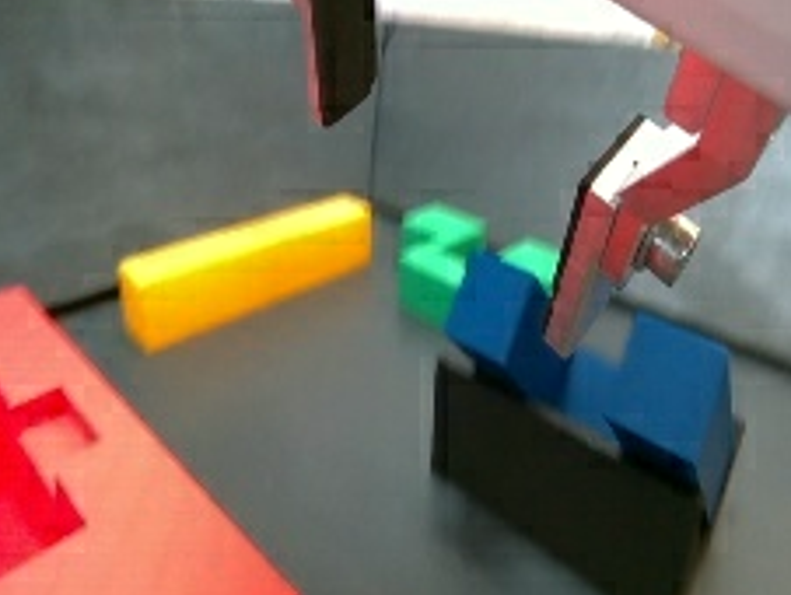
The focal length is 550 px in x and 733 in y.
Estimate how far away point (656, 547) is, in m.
0.20
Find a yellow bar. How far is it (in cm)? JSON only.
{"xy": [173, 292], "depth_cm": 35.6}
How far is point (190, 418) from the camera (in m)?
0.30
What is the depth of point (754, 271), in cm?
39.7
